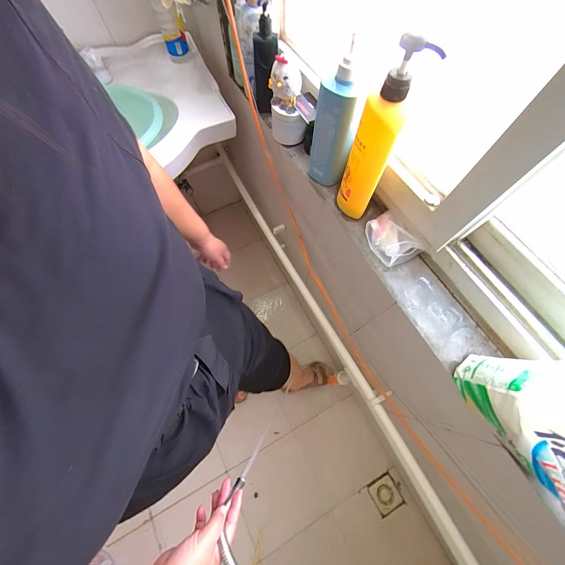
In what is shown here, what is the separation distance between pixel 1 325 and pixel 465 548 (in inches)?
35.83

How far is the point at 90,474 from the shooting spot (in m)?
0.141

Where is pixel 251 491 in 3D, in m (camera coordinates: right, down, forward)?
(-0.119, 0.815, 0.953)

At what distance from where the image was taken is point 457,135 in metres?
0.404

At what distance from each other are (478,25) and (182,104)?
71.7 cm

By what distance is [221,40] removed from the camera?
2.116 ft

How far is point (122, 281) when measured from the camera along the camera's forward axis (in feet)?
0.516

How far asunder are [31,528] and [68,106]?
231 millimetres

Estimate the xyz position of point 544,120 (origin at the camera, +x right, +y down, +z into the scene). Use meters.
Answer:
(0.258, -0.159, 0.241)

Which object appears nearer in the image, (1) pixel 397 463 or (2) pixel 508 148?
(2) pixel 508 148

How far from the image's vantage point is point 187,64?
2.413 feet

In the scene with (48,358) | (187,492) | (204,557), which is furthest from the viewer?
(187,492)

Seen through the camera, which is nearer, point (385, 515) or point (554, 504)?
point (554, 504)

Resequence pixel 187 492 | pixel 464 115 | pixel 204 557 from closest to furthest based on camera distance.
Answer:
pixel 204 557 → pixel 464 115 → pixel 187 492

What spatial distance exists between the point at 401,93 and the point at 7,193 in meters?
0.389

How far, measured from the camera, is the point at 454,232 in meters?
0.383

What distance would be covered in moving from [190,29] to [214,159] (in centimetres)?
43.9

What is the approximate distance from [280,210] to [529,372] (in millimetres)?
836

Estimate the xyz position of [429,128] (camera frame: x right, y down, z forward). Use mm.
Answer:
(234, -245, 391)

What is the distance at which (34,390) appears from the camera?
125mm

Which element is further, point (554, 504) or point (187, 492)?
point (187, 492)

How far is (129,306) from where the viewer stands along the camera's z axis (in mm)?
159

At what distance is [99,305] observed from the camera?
14.7cm
